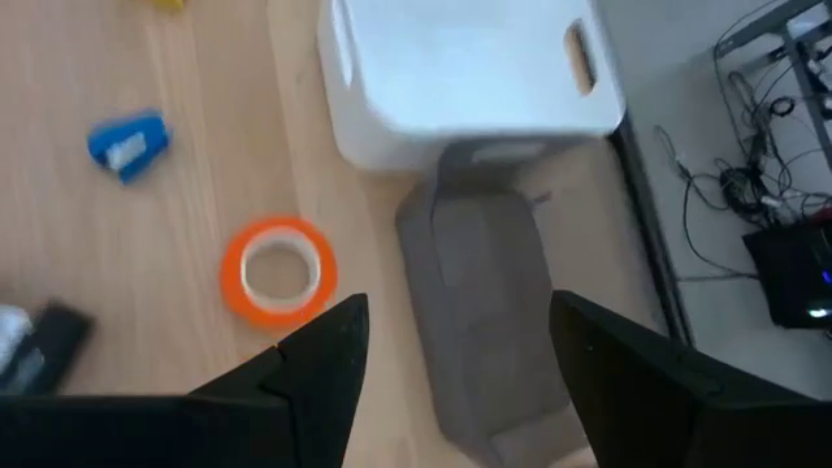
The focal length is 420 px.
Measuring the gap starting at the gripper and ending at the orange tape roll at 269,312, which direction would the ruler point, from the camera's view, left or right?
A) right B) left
B
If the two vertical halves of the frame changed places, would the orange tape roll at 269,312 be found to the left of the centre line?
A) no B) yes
A
